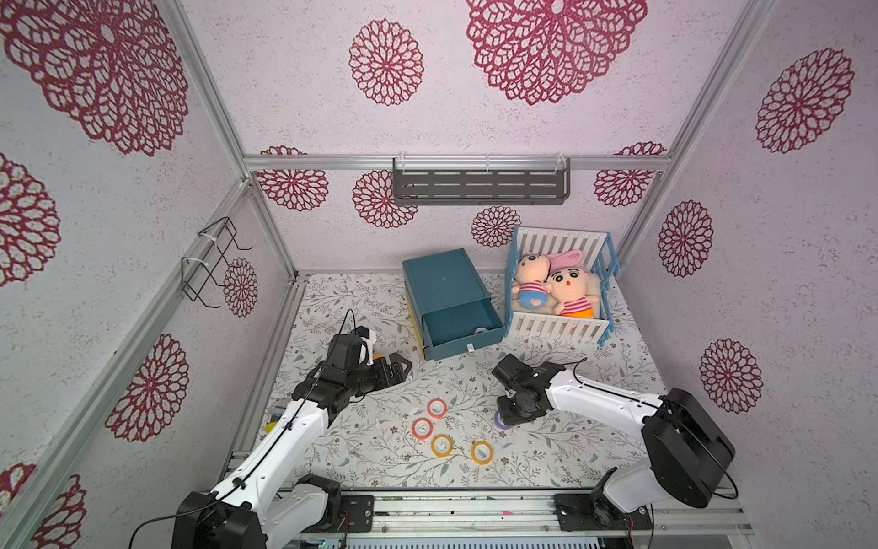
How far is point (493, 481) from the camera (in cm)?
80.3
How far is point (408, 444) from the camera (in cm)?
85.7
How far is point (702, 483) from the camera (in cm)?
42.9
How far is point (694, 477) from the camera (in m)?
0.428
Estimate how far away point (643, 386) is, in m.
0.957
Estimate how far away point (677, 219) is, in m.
0.967
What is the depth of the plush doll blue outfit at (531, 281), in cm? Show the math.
True size ~ 17.1 cm
Endpoints: (529, 308), (533, 254)
Size in the image = sqrt((533 - 529)**2 + (308 - 254)**2) = 54 px
Focal length ~ 340 px
Distance = focal length * true size / size in the image = 340 * 17.1 / 54 = 107.7 cm
